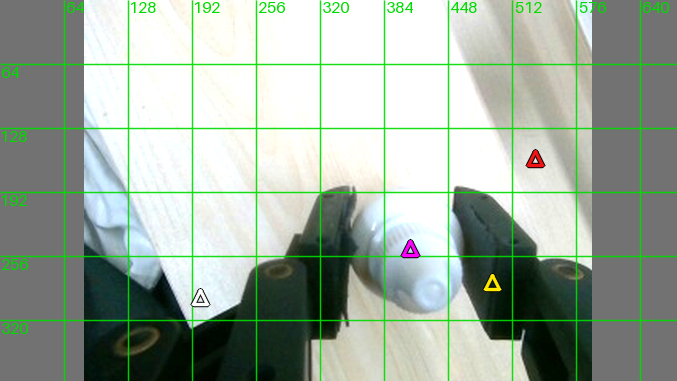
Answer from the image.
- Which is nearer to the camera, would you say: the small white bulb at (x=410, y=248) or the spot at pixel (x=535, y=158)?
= small white bulb at (x=410, y=248)
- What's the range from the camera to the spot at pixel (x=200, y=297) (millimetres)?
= 153
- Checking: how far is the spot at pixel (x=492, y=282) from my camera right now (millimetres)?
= 72
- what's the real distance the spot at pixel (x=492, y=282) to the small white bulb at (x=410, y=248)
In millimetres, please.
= 19
